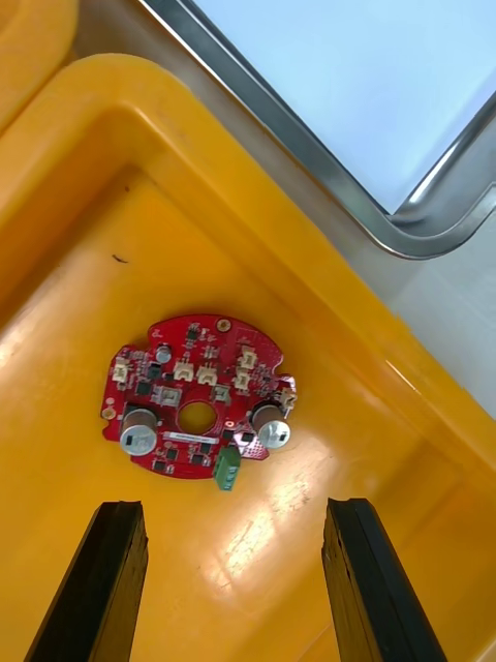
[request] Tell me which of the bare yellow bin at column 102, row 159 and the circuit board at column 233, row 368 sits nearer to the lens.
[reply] The closer one is the bare yellow bin.
